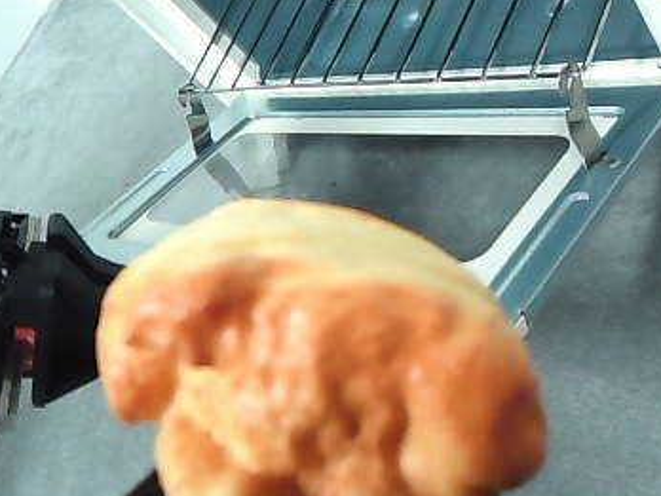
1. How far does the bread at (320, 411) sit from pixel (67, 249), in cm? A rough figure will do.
approx 31 centimetres
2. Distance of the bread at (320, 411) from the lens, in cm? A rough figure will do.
The bread at (320, 411) sits about 8 centimetres away.
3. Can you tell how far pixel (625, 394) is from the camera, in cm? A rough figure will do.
Close to 35 centimetres.
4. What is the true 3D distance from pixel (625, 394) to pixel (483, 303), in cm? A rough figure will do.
approx 29 centimetres
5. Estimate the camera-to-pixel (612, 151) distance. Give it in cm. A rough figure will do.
About 37 centimetres from the camera.
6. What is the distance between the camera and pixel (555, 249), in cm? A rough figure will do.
36 centimetres from the camera.
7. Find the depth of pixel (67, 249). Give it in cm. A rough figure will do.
Maybe 36 centimetres.
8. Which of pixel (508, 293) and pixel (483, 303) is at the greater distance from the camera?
Farther: pixel (508, 293)
